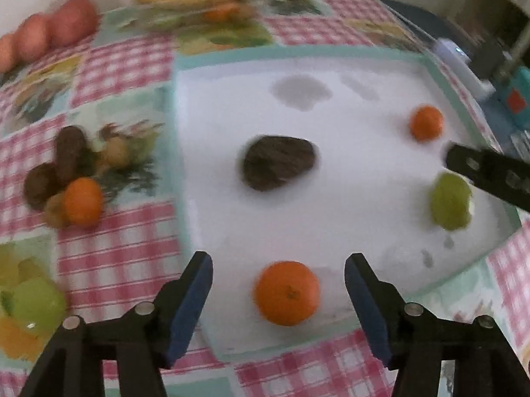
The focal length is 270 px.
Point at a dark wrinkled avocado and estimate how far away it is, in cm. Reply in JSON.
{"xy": [278, 162], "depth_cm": 16.6}
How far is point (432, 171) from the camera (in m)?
0.22
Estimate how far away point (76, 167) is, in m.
0.17
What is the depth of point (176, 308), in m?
0.07
